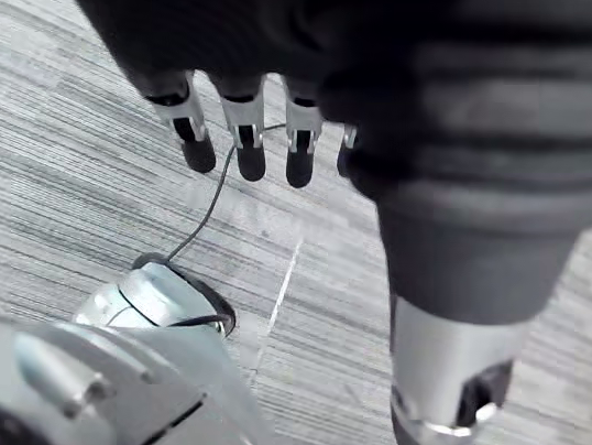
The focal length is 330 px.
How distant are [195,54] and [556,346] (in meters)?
0.896

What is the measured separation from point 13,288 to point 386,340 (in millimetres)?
583

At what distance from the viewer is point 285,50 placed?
6.6cm

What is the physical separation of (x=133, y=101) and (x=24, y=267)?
0.288m

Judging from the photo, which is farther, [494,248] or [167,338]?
[167,338]

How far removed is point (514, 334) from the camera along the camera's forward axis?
8.0 centimetres

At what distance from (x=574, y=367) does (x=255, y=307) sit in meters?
0.711

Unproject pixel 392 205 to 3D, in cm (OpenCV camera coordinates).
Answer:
(2.1, -0.4, 7.2)

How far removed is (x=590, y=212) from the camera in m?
0.061

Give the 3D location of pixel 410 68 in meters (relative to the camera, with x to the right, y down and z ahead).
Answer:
(0.020, -0.027, 0.060)

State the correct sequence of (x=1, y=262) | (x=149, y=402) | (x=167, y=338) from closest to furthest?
(x=149, y=402), (x=167, y=338), (x=1, y=262)

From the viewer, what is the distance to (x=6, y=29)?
506 millimetres

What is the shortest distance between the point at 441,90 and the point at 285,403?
1.886 ft

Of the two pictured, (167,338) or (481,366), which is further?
(167,338)

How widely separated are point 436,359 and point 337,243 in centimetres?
50.7

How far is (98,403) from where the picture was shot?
0.116 metres

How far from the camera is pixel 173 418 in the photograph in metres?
0.135

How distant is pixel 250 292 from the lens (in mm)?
543

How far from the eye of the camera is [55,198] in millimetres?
488

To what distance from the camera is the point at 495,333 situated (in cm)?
7.9

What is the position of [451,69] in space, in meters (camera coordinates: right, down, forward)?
(0.026, -0.025, 0.056)

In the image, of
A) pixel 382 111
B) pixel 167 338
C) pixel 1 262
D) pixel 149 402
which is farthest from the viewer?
pixel 1 262
